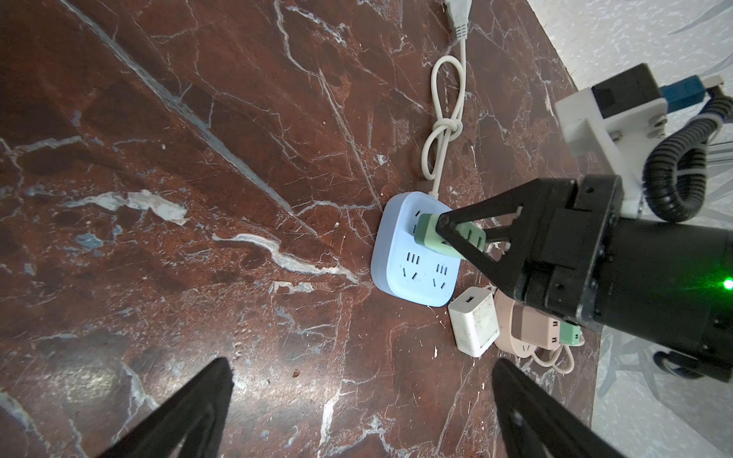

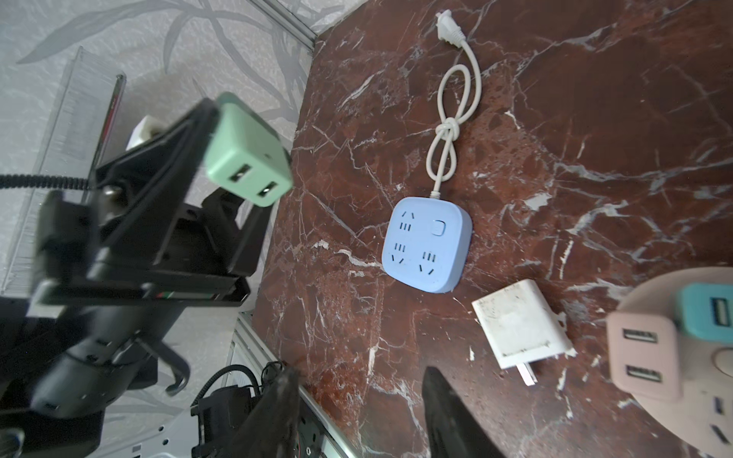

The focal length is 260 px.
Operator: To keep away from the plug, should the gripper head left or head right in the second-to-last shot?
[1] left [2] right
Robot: [1]
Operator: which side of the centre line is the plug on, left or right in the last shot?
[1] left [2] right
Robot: [1]
